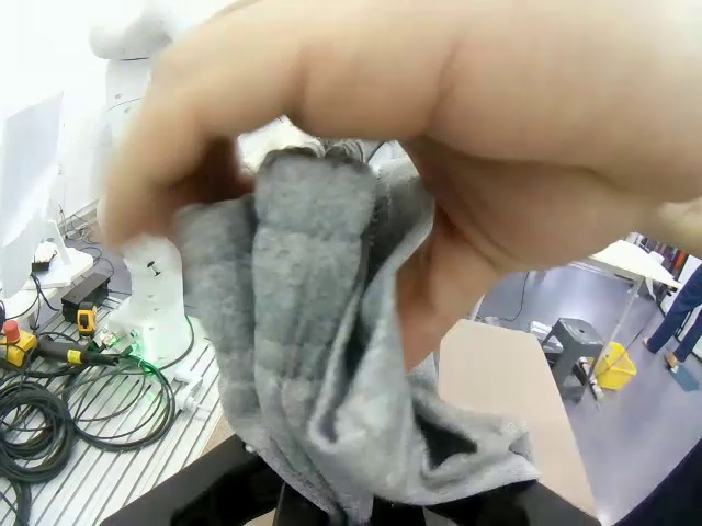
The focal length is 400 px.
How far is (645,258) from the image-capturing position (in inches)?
74.28

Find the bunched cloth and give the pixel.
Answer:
[319, 329]

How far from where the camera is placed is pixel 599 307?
10.482 feet

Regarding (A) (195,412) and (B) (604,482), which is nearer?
(A) (195,412)

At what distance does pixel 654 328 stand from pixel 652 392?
1262 millimetres

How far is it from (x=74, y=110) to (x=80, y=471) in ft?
9.628

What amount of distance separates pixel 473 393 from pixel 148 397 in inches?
24.47

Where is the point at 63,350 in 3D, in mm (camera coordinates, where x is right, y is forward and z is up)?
(-597, 659, -159)

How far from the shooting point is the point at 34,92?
1844 mm

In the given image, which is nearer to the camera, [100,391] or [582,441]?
[100,391]

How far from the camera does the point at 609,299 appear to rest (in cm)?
340.7

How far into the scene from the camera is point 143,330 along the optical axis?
0.738 m

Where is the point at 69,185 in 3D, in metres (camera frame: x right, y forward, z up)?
(-2.248, 2.554, 0.702)

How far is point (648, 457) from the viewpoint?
1.607m

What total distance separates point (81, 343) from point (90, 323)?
0.052m

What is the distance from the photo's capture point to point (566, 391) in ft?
6.549

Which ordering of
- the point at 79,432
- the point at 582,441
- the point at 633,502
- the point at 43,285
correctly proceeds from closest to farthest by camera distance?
the point at 79,432, the point at 43,285, the point at 633,502, the point at 582,441

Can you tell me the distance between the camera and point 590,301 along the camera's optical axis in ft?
10.716
